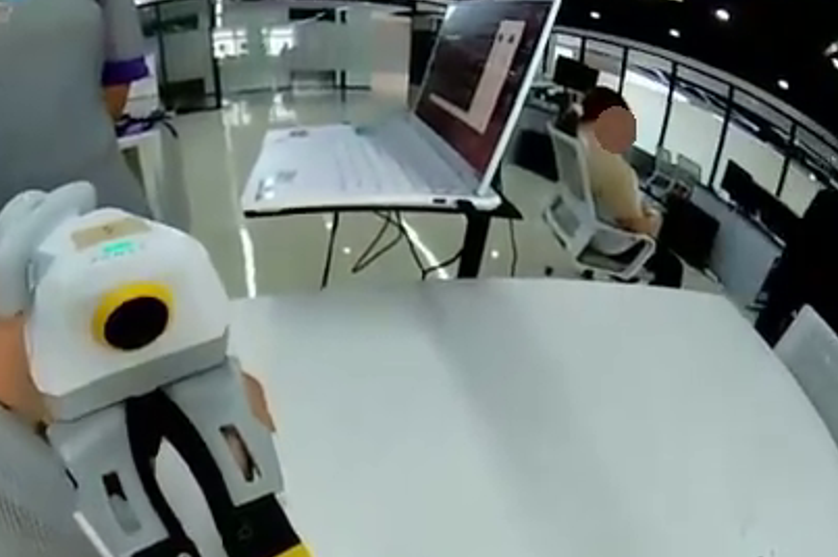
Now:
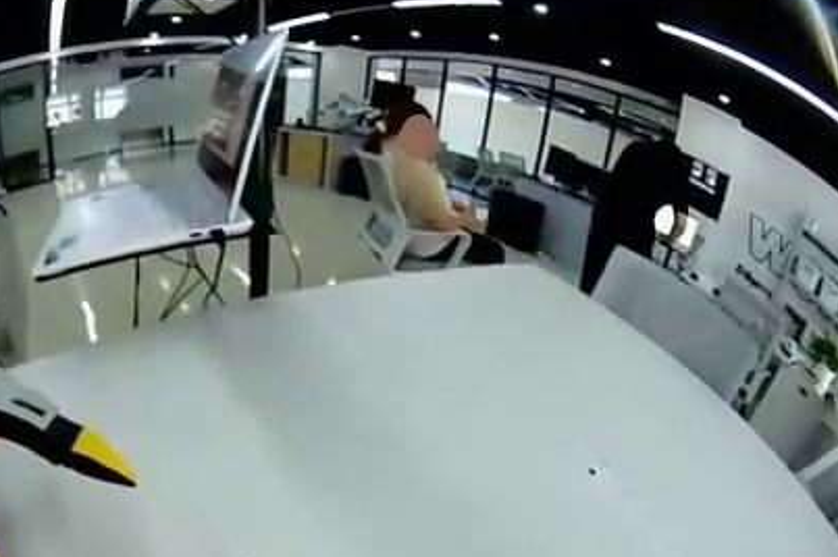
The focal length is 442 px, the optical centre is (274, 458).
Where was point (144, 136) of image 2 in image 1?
[315, 77]
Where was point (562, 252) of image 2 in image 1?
[730, 277]
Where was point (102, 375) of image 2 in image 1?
[309, 335]
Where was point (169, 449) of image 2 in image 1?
[390, 446]
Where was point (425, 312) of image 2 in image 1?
[639, 335]
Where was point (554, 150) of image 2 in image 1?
[731, 166]
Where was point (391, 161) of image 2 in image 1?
[587, 147]
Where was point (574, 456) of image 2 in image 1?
[752, 540]
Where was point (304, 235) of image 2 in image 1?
hidden
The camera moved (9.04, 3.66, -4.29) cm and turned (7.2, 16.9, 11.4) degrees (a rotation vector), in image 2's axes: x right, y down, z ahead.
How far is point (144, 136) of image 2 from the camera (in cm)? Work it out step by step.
In image 1: (315, 77)
Lens distortion: too large to triangulate
Estimated depth ≈ 422.6 cm
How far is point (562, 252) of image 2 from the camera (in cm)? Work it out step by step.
In image 1: (730, 277)
Lens distortion: too large to triangulate
Estimated depth ≈ 352.6 cm
